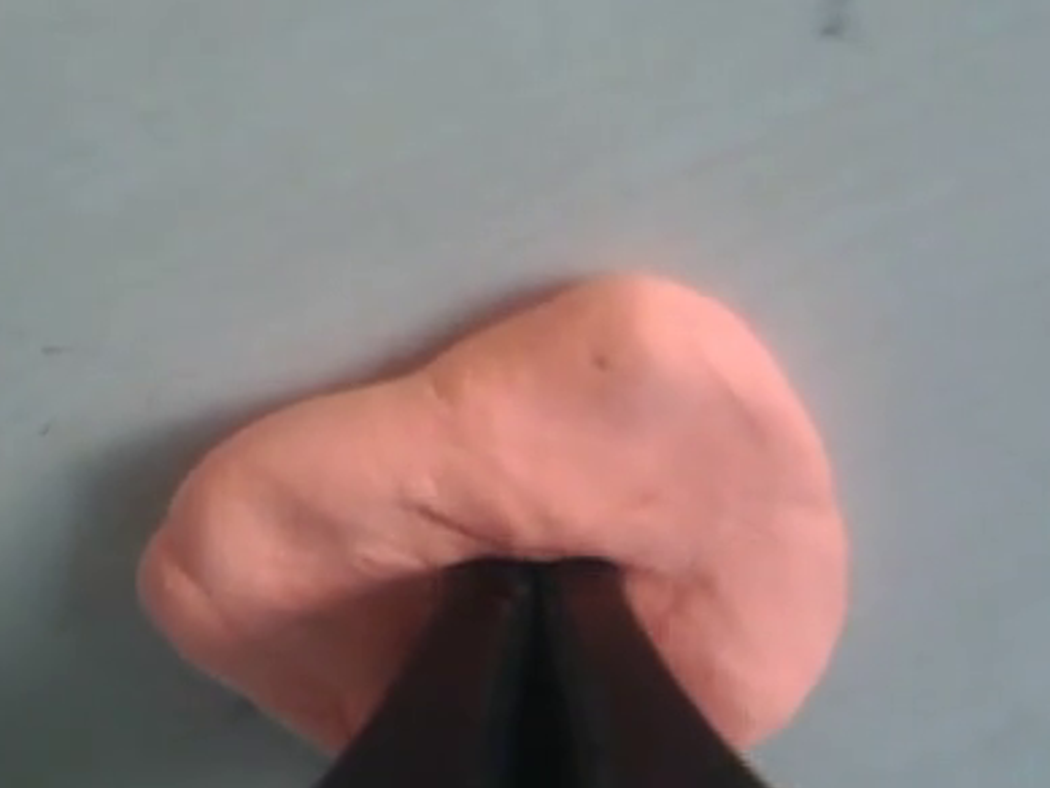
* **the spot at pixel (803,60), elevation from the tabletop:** 0.000 m.
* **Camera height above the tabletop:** 0.105 m.
